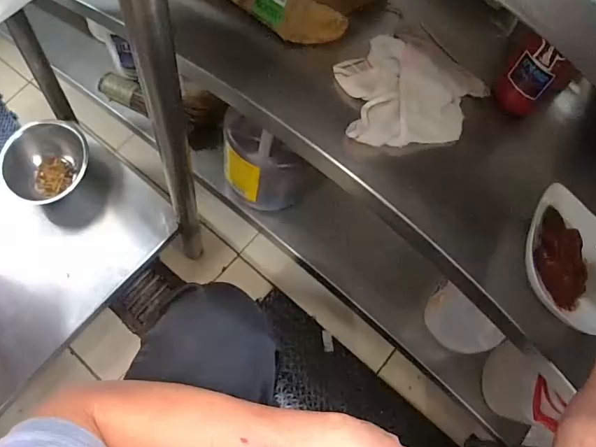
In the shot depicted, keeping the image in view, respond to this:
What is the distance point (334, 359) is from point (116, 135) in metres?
0.763

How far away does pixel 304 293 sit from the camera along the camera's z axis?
3.051 feet

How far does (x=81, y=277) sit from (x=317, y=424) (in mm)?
511

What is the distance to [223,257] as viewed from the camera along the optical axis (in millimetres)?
932

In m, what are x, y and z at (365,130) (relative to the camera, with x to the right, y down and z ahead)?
(0.075, -0.101, 0.459)

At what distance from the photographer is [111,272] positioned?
676mm

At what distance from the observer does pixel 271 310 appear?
0.897 metres

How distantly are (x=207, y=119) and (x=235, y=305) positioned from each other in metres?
0.466

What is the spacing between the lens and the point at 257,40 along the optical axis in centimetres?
51.5

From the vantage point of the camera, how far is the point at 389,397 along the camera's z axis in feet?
2.851

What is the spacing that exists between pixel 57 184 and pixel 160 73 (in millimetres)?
458

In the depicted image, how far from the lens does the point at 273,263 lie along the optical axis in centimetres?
94.1

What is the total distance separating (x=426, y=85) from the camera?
1.577 feet

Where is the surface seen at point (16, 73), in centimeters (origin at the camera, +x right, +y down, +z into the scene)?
(-82.2, -48.6, 105.0)

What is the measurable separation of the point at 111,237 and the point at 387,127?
1.666 feet

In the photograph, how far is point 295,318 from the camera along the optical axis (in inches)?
35.25

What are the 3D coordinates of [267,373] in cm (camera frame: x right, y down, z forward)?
(-2.6, 14.1, 38.9)
